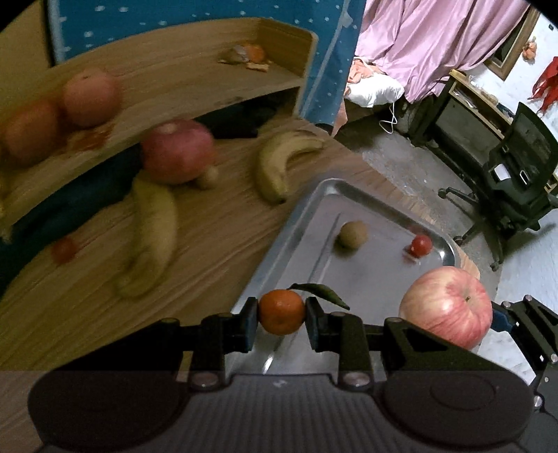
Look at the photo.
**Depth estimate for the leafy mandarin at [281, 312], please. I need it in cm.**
13.9 centimeters.

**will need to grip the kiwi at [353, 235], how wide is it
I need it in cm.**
3.2 centimeters.

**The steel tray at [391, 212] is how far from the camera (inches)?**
11.2 inches.

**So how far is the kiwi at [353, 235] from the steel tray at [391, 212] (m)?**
0.080 meters.

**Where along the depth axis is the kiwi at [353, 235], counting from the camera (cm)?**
24.0 centimeters.

